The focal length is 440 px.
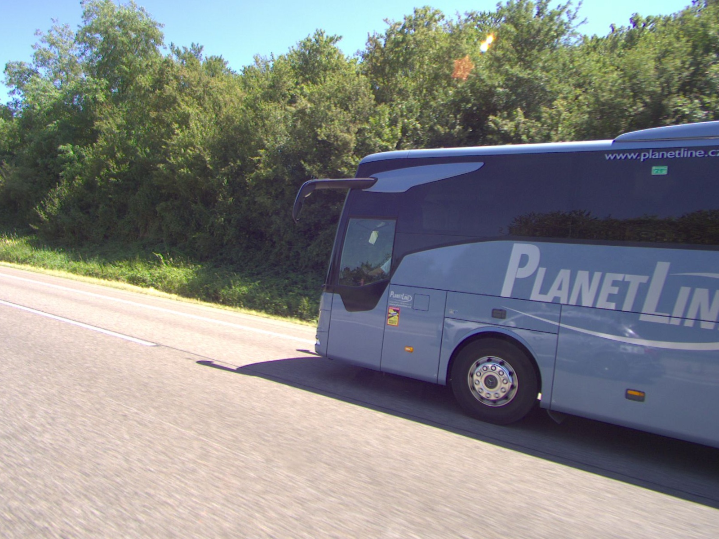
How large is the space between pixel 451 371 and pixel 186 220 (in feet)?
77.5

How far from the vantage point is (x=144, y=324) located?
32.1ft

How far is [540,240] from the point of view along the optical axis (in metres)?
5.36

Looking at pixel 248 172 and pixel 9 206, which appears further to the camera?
pixel 9 206

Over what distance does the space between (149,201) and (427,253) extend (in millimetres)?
25436

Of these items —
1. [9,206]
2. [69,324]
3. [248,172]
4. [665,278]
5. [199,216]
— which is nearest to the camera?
[665,278]

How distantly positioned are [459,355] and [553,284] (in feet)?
4.54

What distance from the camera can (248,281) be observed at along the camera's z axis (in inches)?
785

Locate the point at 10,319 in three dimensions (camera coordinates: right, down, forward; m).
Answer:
(-6.75, 0.93, 8.17)

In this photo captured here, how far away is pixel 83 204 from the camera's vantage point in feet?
100

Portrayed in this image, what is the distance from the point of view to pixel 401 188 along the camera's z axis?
20.4 feet

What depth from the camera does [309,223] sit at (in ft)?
68.7

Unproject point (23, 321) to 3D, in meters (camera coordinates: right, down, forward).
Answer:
(-6.39, 0.96, 8.06)

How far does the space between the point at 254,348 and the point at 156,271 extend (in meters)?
15.2

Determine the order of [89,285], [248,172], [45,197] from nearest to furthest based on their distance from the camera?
[89,285] < [248,172] < [45,197]

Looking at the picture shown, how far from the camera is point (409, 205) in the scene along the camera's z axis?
6.29 meters

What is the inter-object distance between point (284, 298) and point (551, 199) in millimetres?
14002

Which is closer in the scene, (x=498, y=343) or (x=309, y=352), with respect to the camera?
(x=498, y=343)

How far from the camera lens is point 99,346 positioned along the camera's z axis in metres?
6.86

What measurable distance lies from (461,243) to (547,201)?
111 centimetres

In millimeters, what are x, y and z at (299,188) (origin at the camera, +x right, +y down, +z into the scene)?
(-3038, -3891, 22129)

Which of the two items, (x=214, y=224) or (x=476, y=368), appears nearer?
(x=476, y=368)

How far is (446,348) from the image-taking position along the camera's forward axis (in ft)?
19.0
